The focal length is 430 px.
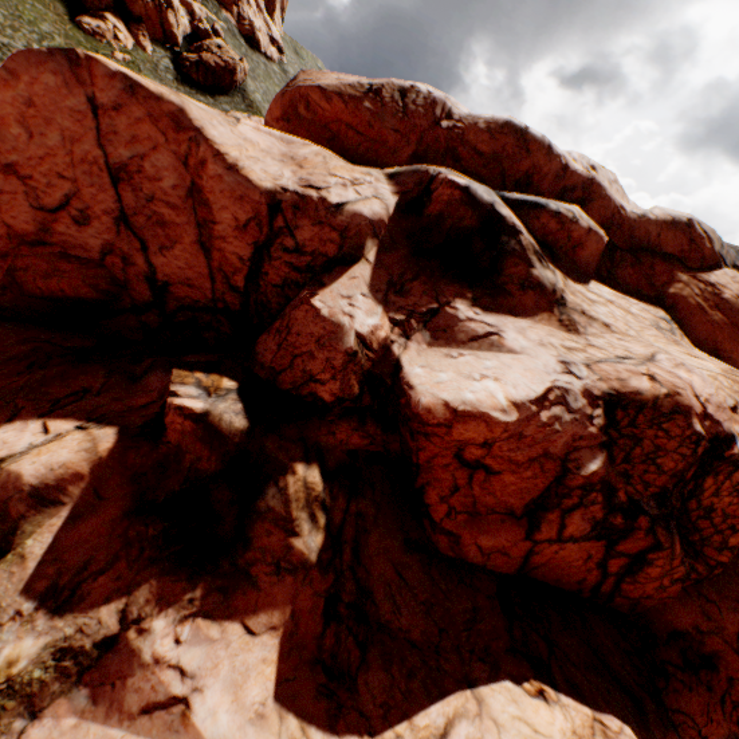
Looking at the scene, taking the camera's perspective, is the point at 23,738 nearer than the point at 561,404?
Yes

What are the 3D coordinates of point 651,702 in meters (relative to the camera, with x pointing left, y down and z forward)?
(-9.23, 10.93, 14.06)

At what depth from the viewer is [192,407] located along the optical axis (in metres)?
14.0

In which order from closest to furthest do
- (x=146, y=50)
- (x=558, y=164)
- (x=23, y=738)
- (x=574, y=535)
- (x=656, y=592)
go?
(x=23, y=738), (x=574, y=535), (x=656, y=592), (x=558, y=164), (x=146, y=50)

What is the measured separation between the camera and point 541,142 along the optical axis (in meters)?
24.8

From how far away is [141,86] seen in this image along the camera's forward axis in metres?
18.4

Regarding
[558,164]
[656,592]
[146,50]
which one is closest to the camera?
[656,592]

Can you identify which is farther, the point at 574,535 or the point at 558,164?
the point at 558,164

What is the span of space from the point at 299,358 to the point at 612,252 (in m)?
20.9

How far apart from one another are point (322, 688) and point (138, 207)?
779 inches

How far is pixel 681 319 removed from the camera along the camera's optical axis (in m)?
25.4

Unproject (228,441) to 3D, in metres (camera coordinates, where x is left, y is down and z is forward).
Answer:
(4.67, 2.41, 14.06)

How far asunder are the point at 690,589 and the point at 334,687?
593 inches

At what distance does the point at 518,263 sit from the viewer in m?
20.3

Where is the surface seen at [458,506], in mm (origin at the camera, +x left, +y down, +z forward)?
(-3131, 4874, 15229)

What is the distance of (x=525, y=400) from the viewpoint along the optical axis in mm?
14565

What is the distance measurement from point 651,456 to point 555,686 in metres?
8.04

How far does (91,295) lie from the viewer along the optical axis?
1908 centimetres

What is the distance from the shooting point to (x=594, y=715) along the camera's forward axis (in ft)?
38.5

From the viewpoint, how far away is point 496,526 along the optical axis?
15.1 meters

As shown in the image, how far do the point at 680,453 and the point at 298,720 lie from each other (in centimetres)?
1462

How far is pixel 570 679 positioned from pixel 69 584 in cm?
1494

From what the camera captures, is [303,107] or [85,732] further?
[303,107]
